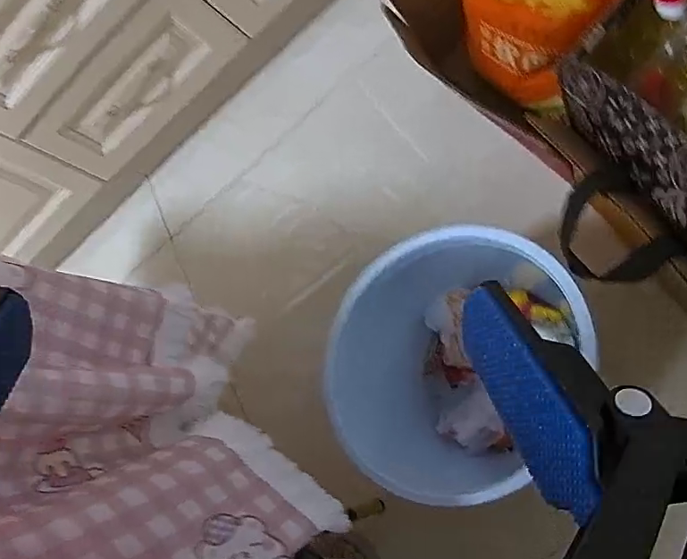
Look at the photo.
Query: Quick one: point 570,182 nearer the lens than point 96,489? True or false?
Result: False.
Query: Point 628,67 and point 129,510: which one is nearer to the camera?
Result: Point 129,510.
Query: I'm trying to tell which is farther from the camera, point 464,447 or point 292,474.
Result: Point 464,447.
